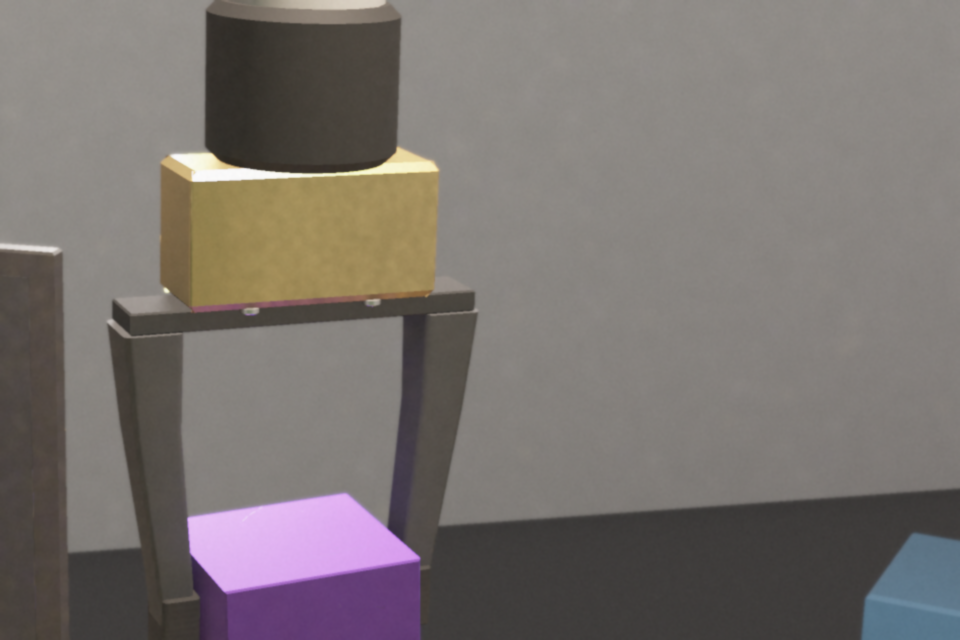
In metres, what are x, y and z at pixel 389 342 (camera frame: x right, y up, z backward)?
(-0.188, -0.047, -4.194)

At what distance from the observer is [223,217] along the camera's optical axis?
50.9 centimetres

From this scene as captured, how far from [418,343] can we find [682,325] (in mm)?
3855

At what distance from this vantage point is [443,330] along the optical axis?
549mm

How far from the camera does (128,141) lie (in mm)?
3932

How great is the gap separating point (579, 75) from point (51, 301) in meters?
3.55

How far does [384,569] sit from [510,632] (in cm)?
330.1

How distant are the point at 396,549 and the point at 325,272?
0.263 ft

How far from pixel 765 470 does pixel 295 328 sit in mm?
1140

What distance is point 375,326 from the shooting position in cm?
417.6

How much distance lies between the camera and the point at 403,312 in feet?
1.78

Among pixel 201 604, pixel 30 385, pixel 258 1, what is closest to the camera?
pixel 258 1

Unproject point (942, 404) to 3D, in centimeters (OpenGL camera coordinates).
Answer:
(105.7, -19.3, -462.3)

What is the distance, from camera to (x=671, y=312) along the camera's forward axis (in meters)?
4.37

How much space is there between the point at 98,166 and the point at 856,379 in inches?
69.09

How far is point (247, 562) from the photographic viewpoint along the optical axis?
53.9 cm

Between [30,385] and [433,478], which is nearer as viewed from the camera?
[433,478]

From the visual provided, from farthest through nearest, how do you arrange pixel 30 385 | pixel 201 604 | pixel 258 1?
pixel 30 385, pixel 201 604, pixel 258 1

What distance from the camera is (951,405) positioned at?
4.63 metres

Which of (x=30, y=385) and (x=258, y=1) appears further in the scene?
(x=30, y=385)

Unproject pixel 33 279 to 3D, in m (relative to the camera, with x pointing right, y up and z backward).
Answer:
(-0.148, 0.013, -0.671)

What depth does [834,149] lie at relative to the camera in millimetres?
4379
